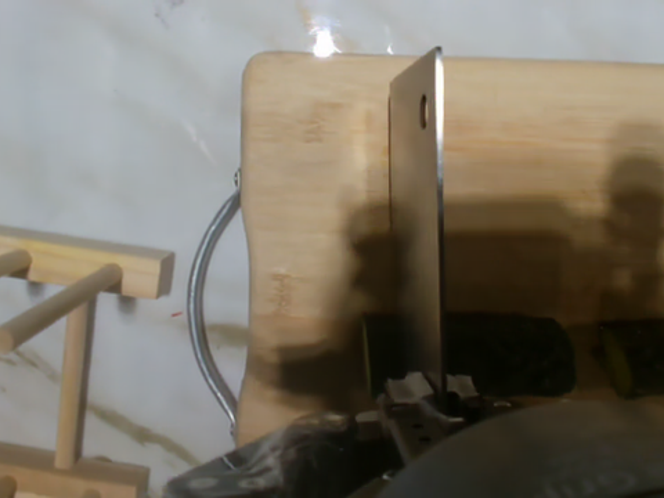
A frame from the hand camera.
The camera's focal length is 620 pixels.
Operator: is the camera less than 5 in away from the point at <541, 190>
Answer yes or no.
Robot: No.
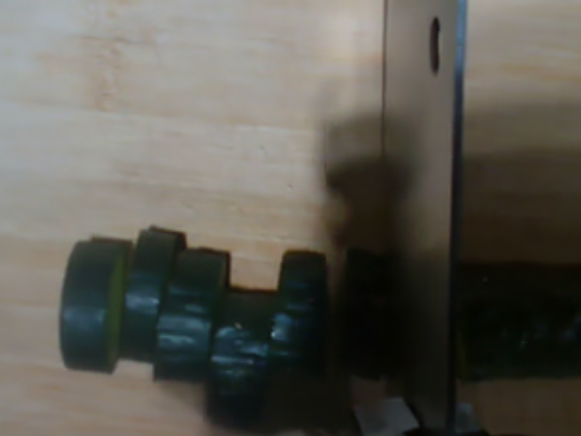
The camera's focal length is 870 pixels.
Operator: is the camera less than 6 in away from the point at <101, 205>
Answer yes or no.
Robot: No.
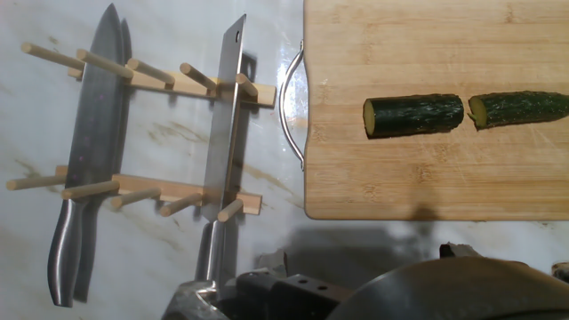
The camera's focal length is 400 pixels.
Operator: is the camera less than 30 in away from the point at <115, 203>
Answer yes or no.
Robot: Yes.
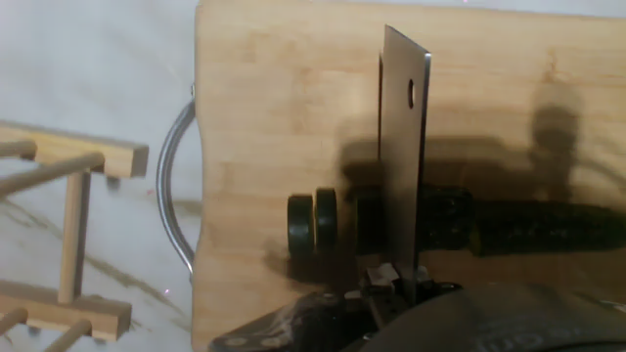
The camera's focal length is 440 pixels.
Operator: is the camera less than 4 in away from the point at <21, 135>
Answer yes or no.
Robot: No.
